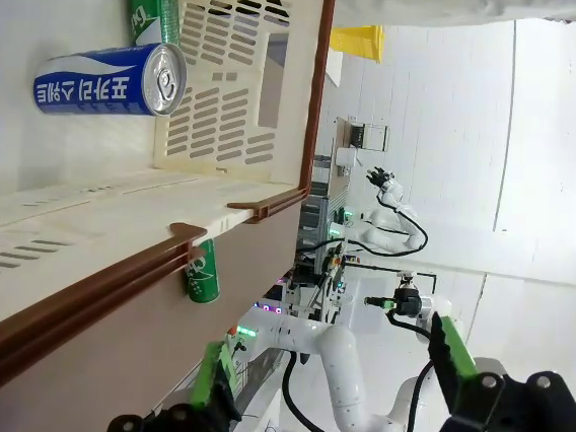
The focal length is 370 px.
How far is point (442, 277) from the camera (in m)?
4.104
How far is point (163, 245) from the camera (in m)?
0.156
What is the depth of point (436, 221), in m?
3.937
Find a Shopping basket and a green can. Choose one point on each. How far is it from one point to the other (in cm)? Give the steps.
Shopping basket: pixel (243, 97), depth ≈ 38.6 cm
Green can: pixel (201, 273), depth ≈ 53.0 cm
Difference across the image ≈ 22.8 cm
Depth difference = 53.0 − 38.6 = 14.4 cm
Straight-line distance = √(difference across the image² + depth difference²) = √(22.8² + 14.4²) = 27.0 cm
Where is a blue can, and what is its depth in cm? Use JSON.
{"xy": [108, 80], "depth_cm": 21.0}
